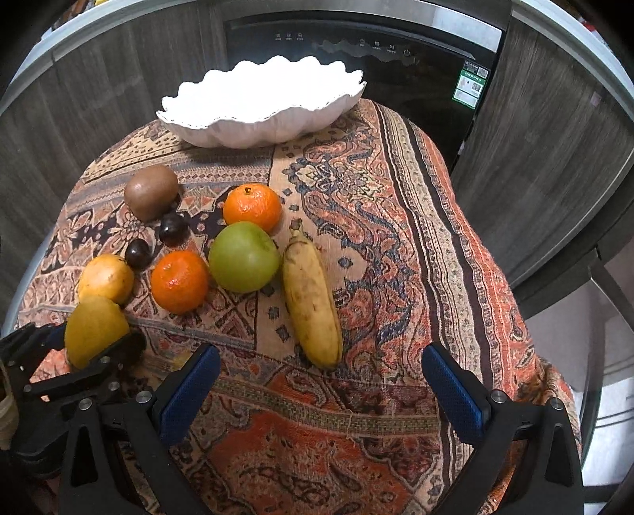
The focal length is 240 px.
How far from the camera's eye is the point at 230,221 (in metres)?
0.181

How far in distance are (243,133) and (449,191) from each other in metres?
0.228

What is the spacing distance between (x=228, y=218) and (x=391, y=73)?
403mm

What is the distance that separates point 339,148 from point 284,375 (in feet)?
0.816

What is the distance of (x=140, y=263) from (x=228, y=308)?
9.8 centimetres

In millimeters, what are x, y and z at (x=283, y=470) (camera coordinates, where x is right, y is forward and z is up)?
(-23, 113, -122)

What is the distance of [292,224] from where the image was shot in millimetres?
204

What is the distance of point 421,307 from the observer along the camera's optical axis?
169mm

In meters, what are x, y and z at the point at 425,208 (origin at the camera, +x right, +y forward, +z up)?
(0.104, 0.220, 0.064)

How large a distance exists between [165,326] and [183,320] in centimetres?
1.6

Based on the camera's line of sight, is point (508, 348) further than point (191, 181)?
No

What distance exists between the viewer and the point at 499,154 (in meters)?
0.328

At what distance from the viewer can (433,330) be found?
16.1 cm

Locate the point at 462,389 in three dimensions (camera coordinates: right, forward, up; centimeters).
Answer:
(5.2, 7.0, -4.2)

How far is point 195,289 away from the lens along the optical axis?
149mm

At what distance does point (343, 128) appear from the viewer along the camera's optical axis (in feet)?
0.955

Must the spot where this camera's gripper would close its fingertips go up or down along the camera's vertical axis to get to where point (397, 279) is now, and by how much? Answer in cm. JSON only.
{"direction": "up", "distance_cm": 3.2}

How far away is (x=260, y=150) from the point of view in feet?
0.863

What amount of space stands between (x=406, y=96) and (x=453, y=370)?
1.527 feet

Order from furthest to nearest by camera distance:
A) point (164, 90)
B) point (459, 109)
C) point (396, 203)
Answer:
point (164, 90), point (459, 109), point (396, 203)

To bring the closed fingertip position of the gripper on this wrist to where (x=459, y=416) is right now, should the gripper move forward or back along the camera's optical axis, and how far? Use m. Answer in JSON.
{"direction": "back", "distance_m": 0.062}

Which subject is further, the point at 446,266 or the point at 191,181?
the point at 191,181

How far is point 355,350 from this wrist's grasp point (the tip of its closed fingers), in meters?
0.037

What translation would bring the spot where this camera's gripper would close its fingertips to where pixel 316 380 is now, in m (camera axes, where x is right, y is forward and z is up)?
(-0.004, 0.015, -0.032)

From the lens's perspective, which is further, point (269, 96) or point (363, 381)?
point (269, 96)

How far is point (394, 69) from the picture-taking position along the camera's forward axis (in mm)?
309

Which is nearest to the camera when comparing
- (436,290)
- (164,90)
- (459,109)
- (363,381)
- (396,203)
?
(363,381)
